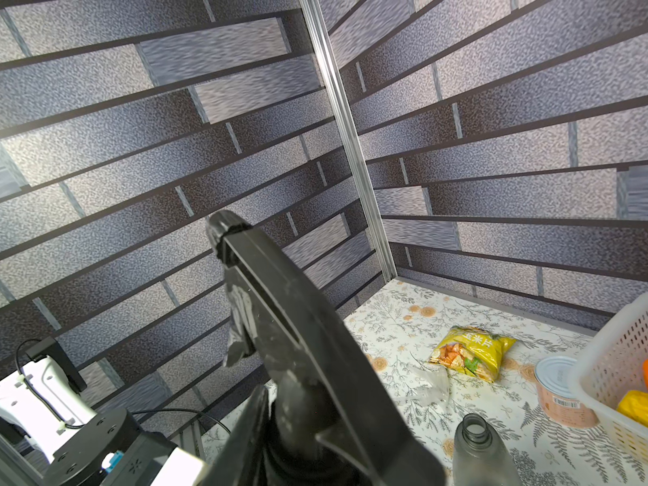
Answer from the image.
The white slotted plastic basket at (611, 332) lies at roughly 42 centimeters from the camera.
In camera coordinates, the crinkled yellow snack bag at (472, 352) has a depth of 56 centimeters.
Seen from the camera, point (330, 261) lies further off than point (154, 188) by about 29 centimeters.
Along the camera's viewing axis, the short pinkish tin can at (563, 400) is 42 centimeters out.
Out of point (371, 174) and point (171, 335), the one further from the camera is point (371, 174).
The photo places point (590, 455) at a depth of 40 centimeters.
